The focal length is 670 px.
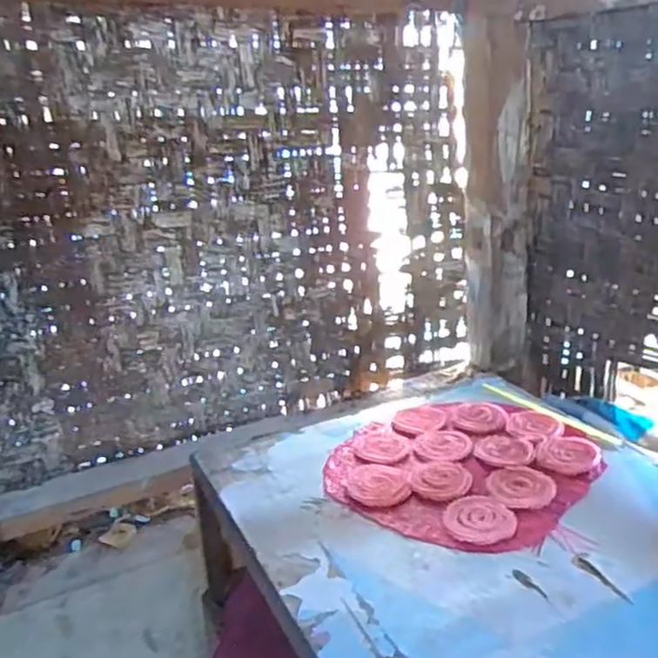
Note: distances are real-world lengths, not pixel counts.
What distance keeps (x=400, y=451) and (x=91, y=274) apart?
0.57 meters

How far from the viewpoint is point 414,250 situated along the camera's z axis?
1320 mm

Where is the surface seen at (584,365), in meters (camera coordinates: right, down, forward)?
(0.480, 0.068, 1.262)

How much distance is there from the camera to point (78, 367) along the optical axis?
3.654 feet

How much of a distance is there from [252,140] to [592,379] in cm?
75.7

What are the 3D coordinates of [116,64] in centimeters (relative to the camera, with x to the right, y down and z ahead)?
(-31.9, -39.6, 100.7)

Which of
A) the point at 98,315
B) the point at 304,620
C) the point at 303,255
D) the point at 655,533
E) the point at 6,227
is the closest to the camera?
the point at 304,620

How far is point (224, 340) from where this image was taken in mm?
1216

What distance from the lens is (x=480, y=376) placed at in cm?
116.3

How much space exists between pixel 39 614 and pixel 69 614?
4.2 centimetres

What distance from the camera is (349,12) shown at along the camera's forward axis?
3.726 feet

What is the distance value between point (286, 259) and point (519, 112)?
0.49 m

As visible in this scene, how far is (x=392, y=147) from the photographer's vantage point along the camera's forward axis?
1.25 metres

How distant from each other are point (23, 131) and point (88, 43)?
0.16 meters

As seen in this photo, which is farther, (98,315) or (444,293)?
(444,293)

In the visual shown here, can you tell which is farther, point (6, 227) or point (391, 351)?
point (391, 351)

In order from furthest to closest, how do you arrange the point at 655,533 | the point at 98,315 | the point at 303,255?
the point at 303,255 > the point at 98,315 > the point at 655,533

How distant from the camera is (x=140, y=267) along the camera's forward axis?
112.1 centimetres

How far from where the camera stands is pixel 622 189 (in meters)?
1.08

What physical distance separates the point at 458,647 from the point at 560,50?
36.41 inches

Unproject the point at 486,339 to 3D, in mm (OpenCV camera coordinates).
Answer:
(315, 22, 1346)

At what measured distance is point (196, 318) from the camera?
1187 millimetres

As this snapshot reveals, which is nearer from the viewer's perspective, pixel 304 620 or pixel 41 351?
pixel 304 620
